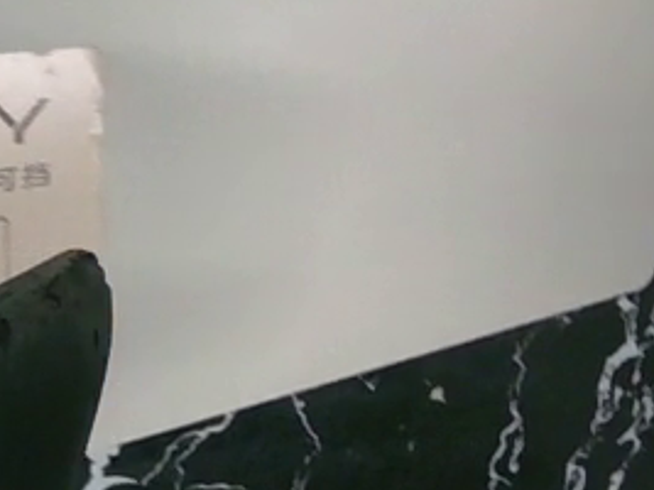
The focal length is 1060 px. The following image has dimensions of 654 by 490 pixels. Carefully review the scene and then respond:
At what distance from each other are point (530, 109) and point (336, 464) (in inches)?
4.47

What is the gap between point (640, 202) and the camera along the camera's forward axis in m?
0.311

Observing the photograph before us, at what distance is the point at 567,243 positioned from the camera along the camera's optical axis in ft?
0.999

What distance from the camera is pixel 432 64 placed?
0.249 metres

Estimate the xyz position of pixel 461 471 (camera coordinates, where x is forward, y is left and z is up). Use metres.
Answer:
(0.334, -0.043, -0.070)

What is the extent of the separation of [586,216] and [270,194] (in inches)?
4.10

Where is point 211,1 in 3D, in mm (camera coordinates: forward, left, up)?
(217, 23, 50)

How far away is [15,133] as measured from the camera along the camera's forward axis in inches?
7.97

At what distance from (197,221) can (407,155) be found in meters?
0.054

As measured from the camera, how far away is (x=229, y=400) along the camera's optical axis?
0.273 m

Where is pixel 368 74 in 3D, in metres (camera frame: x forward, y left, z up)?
(0.243, -0.010, 0.039)

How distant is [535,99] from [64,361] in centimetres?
16.8

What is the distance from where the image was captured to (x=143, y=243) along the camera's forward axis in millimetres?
237

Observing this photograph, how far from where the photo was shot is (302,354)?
277 millimetres

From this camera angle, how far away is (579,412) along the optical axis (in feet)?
1.146

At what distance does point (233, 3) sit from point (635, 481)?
0.252 metres

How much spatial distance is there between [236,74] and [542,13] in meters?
0.081

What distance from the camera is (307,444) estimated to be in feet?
0.975
